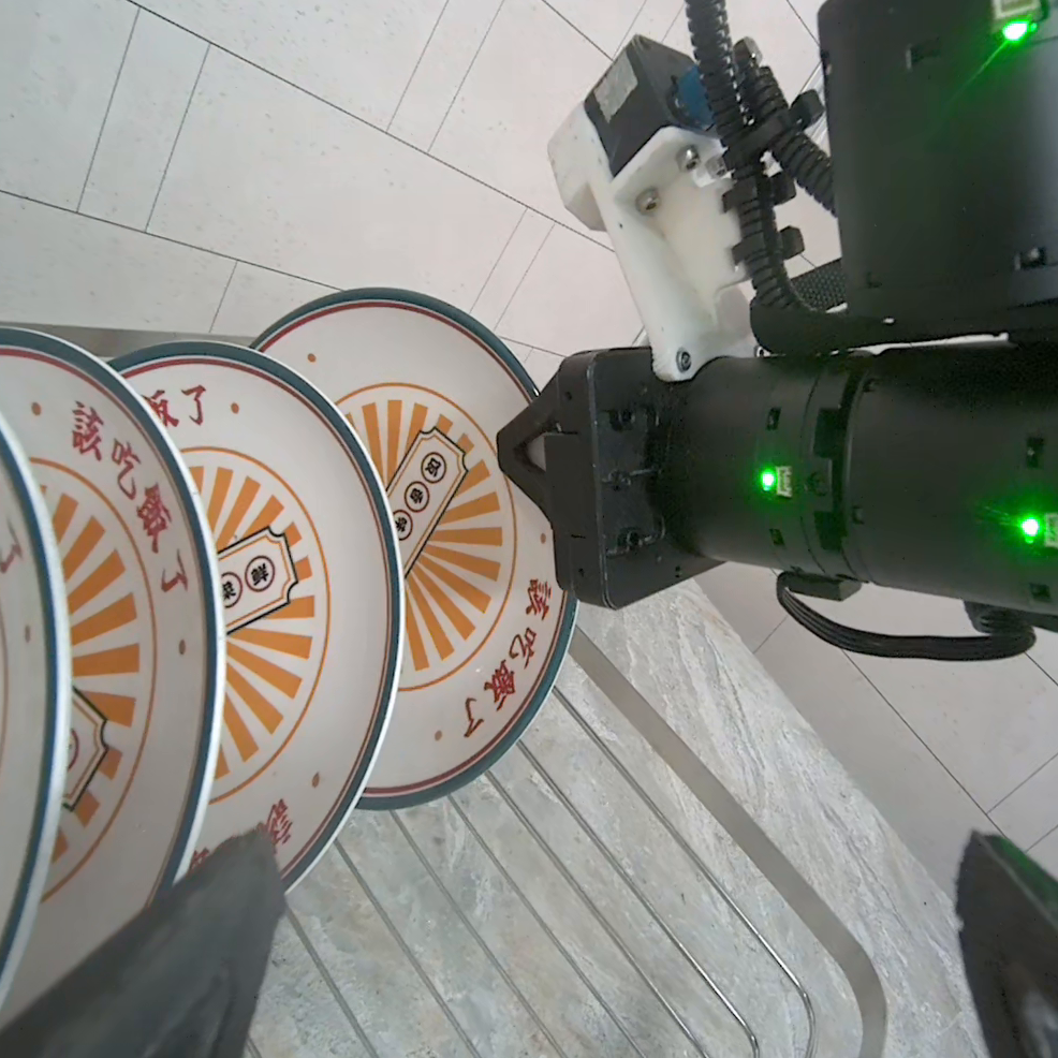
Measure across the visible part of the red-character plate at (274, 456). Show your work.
Real size ≈ 15.2 cm
Opposite edges: (235, 347), (325, 848)
Size in the image = √((325 - 235)² + (848 - 347)²) = 509 px
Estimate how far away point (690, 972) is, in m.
0.38
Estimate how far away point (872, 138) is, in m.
0.13
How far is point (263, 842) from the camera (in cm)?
9.0
